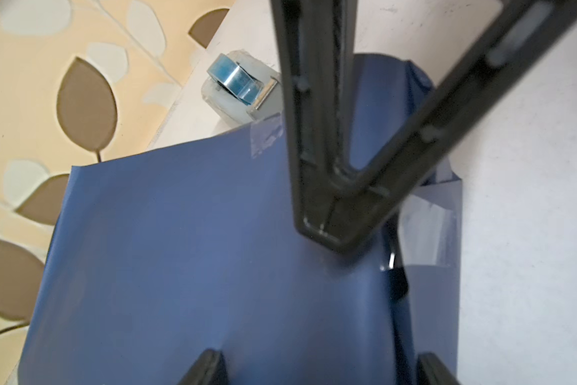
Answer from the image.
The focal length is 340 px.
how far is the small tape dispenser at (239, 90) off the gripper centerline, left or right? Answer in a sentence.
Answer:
The side offset from the fingertips to the small tape dispenser at (239, 90) works out to 0.068 meters to the left.
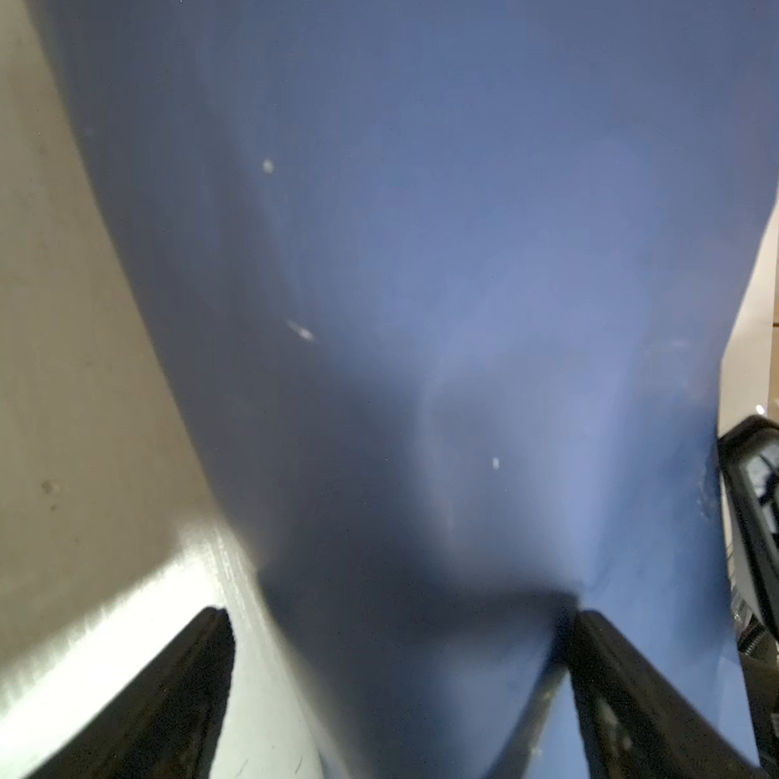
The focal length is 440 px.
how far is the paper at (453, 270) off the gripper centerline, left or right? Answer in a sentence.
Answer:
The side offset from the fingertips to the paper at (453, 270) works out to 0.006 meters to the right.
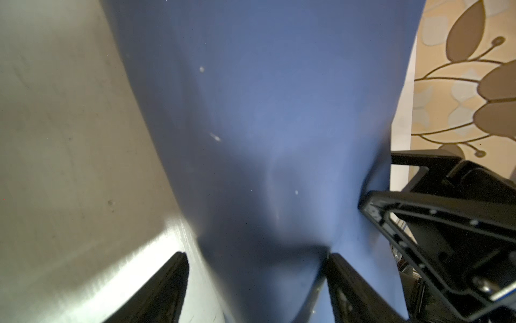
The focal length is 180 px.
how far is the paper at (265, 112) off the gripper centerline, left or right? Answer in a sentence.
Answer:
The side offset from the fingertips to the paper at (265, 112) works out to 0.002 meters to the right.
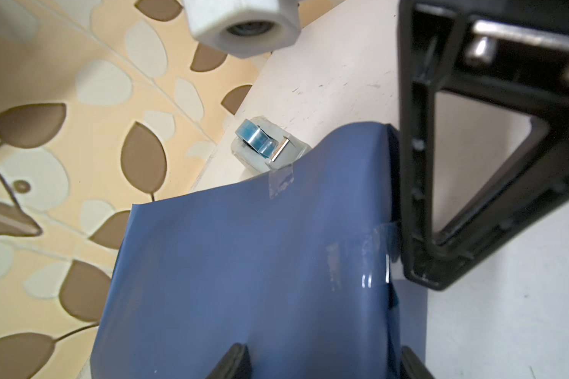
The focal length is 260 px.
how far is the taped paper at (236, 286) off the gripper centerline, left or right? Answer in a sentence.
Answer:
The side offset from the fingertips to the taped paper at (236, 286) works out to 0.043 meters to the left.
